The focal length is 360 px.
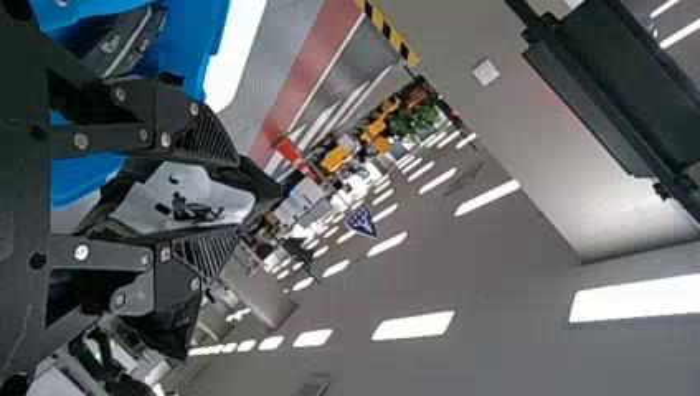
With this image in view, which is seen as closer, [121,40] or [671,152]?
[121,40]

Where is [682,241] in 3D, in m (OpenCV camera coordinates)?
(1.990, 0.271, 2.120)

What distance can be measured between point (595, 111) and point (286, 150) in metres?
4.06

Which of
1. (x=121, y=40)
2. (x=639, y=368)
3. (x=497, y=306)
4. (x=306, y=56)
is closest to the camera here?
(x=121, y=40)

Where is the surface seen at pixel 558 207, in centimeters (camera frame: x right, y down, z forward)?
(142.4, 7.2, 242.6)

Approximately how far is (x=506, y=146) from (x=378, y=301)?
9.707 ft

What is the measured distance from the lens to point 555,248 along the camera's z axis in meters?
2.98

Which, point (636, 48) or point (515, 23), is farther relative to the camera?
point (515, 23)

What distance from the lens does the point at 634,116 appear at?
1.30 meters

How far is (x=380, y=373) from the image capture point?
330.3 centimetres

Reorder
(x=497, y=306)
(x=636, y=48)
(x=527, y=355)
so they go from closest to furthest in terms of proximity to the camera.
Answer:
1. (x=636, y=48)
2. (x=527, y=355)
3. (x=497, y=306)

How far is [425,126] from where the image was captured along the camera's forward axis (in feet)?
30.64

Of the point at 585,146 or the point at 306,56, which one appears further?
the point at 306,56

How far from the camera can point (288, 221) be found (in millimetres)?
8640

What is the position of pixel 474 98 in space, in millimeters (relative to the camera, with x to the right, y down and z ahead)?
(816, -649, 2341)

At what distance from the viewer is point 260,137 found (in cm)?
440.9

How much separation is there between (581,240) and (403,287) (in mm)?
2415

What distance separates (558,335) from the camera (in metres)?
2.19

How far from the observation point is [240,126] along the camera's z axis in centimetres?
354.0

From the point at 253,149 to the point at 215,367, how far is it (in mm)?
4880

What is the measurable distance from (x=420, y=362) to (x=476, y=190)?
3.32 m

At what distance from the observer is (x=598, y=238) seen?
2.39 meters

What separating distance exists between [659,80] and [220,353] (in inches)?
303.79
